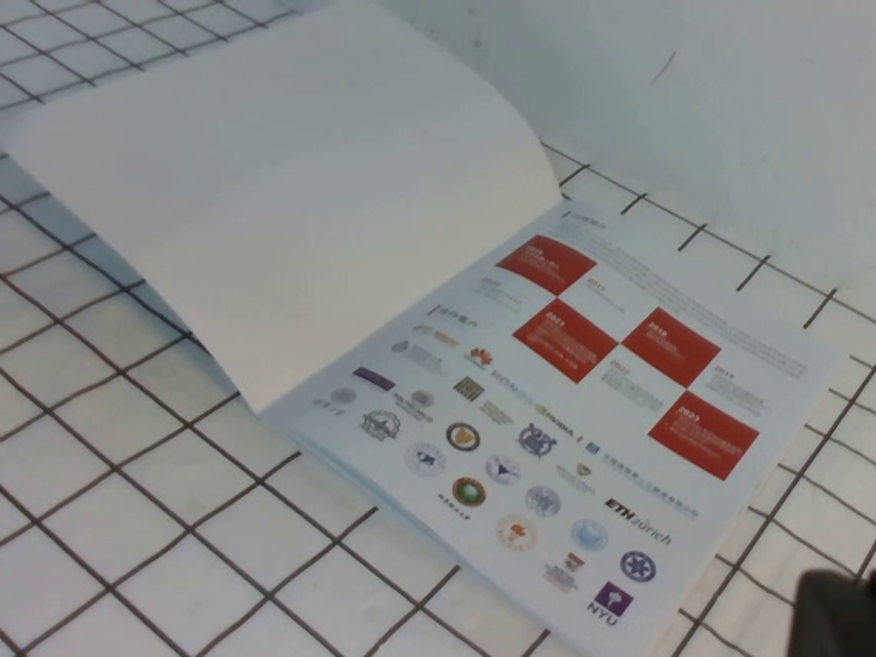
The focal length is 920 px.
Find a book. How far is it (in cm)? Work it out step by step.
Location: (570, 417)
Opposite edges: (144, 74), (730, 524)
Size in pixels = √((730 - 144)² + (524 - 74)²) = 739 px
Real size ≈ 40.7 cm
Depth = focal length · real size / size in pixels = 920 · 40.7 / 739 = 50.7 cm
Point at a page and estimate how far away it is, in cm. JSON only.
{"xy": [294, 185], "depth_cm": 51.9}
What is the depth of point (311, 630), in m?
0.38
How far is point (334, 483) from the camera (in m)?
0.43
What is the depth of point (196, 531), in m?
0.40
